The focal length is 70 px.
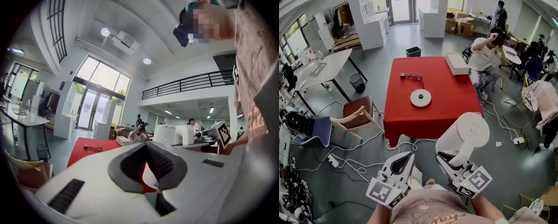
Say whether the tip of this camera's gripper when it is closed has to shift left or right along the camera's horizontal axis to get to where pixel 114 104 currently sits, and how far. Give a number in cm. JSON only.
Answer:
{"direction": "left", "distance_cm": 116.5}

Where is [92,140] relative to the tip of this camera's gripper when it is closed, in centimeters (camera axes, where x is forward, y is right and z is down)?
(49.7, -57.8, 28.7)

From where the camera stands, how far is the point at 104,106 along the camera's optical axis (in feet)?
10.765

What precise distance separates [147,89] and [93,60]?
147.40 inches

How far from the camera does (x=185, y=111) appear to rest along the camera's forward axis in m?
3.983

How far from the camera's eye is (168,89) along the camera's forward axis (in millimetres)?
3191

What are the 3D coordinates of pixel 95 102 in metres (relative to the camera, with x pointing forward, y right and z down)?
(2.942, -2.435, -0.445)

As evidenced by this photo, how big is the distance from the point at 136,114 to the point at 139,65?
11.077 feet

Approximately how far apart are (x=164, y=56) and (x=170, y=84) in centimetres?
189.0

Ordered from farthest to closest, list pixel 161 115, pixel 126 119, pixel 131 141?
1. pixel 161 115
2. pixel 126 119
3. pixel 131 141

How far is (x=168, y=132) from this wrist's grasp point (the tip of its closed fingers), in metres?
0.121

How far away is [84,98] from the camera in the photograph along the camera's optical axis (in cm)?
258.4

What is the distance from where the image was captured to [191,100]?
224.3cm

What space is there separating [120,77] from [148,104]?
250.3 cm

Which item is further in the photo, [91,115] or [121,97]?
[121,97]

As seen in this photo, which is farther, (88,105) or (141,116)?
(141,116)

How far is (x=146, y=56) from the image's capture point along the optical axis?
3.385m

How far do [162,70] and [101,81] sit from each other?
374.4 centimetres

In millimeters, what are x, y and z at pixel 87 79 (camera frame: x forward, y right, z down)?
(2530, -2721, -1538)

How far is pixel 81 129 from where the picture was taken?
2459 mm

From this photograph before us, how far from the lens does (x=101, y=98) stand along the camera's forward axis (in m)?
3.183

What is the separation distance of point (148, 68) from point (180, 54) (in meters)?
2.281

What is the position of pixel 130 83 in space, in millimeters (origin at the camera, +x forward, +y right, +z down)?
(4034, -721, -1775)

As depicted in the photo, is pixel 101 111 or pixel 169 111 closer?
pixel 101 111

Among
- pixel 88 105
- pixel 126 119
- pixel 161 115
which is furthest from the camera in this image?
pixel 161 115

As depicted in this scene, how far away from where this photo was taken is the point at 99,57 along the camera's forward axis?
8.605 ft

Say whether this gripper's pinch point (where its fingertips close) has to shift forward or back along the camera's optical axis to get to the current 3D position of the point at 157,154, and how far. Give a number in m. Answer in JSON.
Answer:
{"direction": "back", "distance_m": 0.033}
